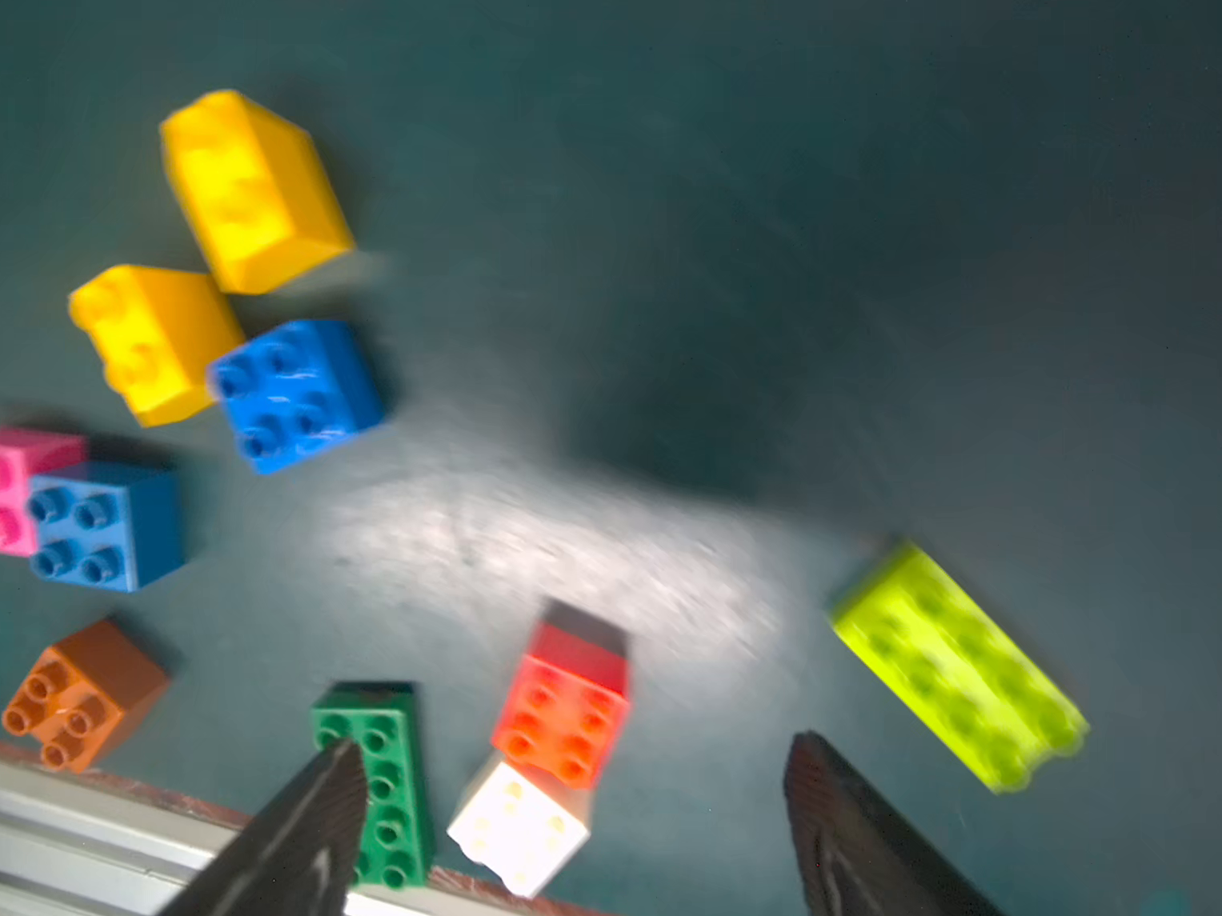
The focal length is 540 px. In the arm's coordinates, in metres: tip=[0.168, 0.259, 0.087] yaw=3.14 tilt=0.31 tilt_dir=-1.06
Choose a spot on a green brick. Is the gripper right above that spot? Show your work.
Green brick: pixel (385, 792)
Spot straight below the gripper: (597, 593)
Gap right in the picture ≈ -0.071 m
Gap up in the picture ≈ -0.069 m
Picture right, in the arm's axes = (cos(yaw), sin(yaw)) = (cos(3.14), sin(3.14)) = (-1.000, 0.002)
Picture up, in the arm's axes = (-sin(yaw), cos(yaw)) = (-0.002, -1.000)
Move = gap right × picture right + gap up × picture up = -0.071 × (-1.000, 0.002) + (-0.069) × (-0.002, -1.000) = (0.071, 0.069) m
Target = tip + move = (0.168, 0.259) + (0.071, 0.069) = (0.239, 0.328) m
Distance to move = √(0.071² + 0.069²) = 0.099 m
Lined up (within 0.02 m)? 0.099 ≥ 0.02, so no
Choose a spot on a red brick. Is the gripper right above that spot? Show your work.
Red brick: pixel (565, 712)
Spot straight below the gripper: (597, 593)
Gap right in the picture ≈ -0.008 m
Gap up in the picture ≈ -0.028 m
Picture right, in the arm's axes = (cos(yaw), sin(yaw)) = (cos(3.14), sin(3.14)) = (-1.000, 0.002)
Picture up, in the arm's axes = (-sin(yaw), cos(yaw)) = (-0.002, -1.000)
Move = gap right × picture right + gap up × picture up = -0.008 × (-1.000, 0.002) + (-0.028) × (-0.002, -1.000) = (0.008, 0.028) m
Target = tip + move = (0.168, 0.259) + (0.008, 0.028) = (0.176, 0.287) m
Distance to move = √(0.008² + 0.028²) = 0.029 m
Lined up (within 0.02 m)? 0.029 ≥ 0.02, so no
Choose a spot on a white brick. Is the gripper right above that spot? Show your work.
White brick: pixel (521, 828)
Spot straight below the gripper: (597, 593)
Gap right in the picture ≈ -0.022 m
Gap up in the picture ≈ -0.068 m
Picture right, in the arm's axes = (cos(yaw), sin(yaw)) = (cos(3.14), sin(3.14)) = (-1.000, 0.002)
Picture up, in the arm's axes = (-sin(yaw), cos(yaw)) = (-0.002, -1.000)
Move = gap right × picture right + gap up × picture up = -0.022 × (-1.000, 0.002) + (-0.068) × (-0.002, -1.000) = (0.022, 0.068) m
Target = tip + move = (0.168, 0.259) + (0.022, 0.068) = (0.190, 0.327) m
Distance to move = √(0.022² + 0.068²) = 0.071 m
Lined up (within 0.02 m)? 0.071 ≥ 0.02, so no
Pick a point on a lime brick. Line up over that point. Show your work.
Lime brick: pixel (957, 668)
Spot straight below the gripper: (597, 593)
Gap right in the picture ≈ 0.100 m
Gap up in the picture ≈ -0.011 m
Picture right, in the arm's axes = (cos(yaw), sin(yaw)) = (cos(3.14), sin(3.14)) = (-1.000, 0.002)
Picture up, in the arm's axes = (-sin(yaw), cos(yaw)) = (-0.002, -1.000)
Move = gap right × picture right + gap up × picture up = 0.100 × (-1.000, 0.002) + (-0.011) × (-0.002, -1.000) = (-0.100, 0.011) m
Target = tip + move = (0.168, 0.259) + (-0.100, 0.011) = (0.068, 0.270) m
Distance to move = √((-0.100)² + 0.011²) = 0.101 m
Lined up before the move (within 0.02 m)? 0.101 ≥ 0.02, so no
